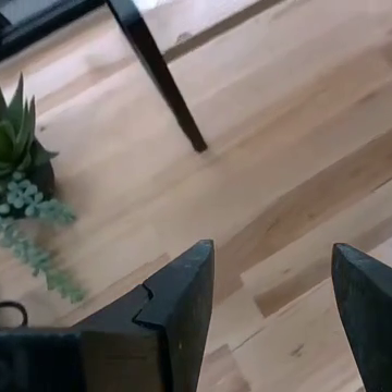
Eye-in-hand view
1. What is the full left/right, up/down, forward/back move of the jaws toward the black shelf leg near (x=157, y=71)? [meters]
left 0.068, up 0.055 and forward 0.146
